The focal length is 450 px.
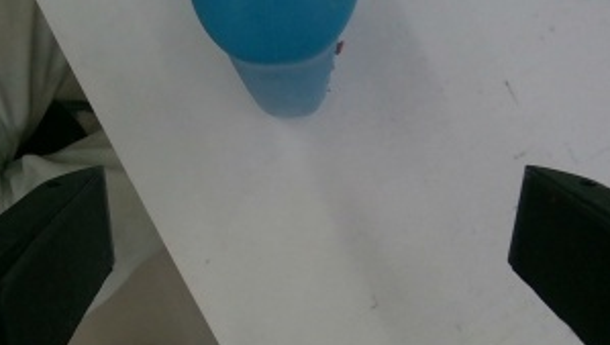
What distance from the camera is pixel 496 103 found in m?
0.28

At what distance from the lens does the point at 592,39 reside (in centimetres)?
28.1

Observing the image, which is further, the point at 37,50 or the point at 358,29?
the point at 37,50

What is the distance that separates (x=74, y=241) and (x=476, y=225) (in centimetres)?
25.5

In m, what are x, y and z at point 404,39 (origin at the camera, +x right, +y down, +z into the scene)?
(0.062, -0.083, 0.281)

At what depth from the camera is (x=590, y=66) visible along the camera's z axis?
0.28 metres

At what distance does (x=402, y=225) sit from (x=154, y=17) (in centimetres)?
20.9

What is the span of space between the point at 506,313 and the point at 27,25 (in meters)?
0.49

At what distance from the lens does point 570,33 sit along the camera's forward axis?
281 millimetres

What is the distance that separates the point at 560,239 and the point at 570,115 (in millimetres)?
230

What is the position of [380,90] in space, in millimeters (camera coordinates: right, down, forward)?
(47, -51, 282)

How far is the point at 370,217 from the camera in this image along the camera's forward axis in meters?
0.28

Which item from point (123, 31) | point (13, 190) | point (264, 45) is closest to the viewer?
point (264, 45)

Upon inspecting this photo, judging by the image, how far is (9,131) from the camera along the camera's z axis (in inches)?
17.86

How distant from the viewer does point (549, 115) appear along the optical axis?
0.925ft

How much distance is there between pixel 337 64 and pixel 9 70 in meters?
0.36

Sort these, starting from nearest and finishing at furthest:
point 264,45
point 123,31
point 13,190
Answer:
point 264,45, point 123,31, point 13,190

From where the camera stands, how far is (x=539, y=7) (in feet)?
0.92

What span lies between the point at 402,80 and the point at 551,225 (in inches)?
8.04

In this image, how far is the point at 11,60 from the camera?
425 millimetres

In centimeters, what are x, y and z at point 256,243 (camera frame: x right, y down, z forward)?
(-3.2, 4.6, 28.5)

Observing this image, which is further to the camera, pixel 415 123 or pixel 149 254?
pixel 149 254

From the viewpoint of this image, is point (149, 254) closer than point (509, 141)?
No
